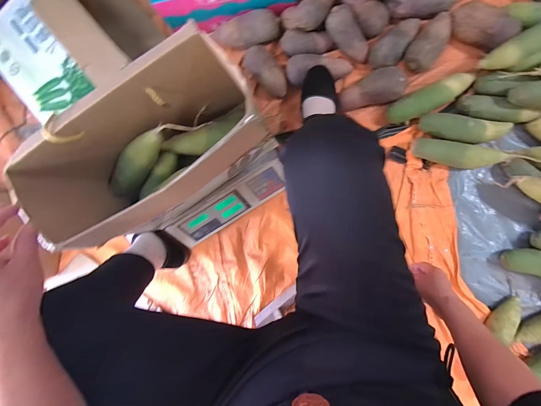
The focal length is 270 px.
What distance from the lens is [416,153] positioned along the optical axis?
25.44 inches

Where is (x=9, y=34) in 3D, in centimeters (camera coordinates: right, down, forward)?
(-63.9, -41.7, 70.0)

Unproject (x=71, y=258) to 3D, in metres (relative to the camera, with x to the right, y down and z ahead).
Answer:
(-0.587, 0.162, 0.865)

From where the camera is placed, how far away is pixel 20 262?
324mm

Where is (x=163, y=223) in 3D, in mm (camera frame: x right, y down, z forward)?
(-255, 49, 681)

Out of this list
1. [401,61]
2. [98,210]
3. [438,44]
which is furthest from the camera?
[401,61]

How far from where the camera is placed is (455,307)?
42.4 centimetres

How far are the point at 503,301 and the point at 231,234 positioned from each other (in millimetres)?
693

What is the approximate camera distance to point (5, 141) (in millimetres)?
862

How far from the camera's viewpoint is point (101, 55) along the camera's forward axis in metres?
0.62

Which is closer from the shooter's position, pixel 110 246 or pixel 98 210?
pixel 98 210

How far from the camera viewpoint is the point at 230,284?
2.494 feet

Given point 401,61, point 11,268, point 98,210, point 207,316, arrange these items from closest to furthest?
point 11,268 < point 98,210 < point 401,61 < point 207,316

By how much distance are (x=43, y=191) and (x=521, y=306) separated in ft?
3.19

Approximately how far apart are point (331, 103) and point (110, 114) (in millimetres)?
445

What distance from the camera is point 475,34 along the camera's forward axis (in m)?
0.59

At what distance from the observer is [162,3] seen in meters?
0.64

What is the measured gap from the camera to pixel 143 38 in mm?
780

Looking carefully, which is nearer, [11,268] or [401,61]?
[11,268]

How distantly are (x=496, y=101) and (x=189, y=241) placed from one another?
821 millimetres

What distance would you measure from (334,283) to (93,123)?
41.7cm

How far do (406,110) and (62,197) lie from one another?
2.314ft

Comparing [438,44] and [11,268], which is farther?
[438,44]
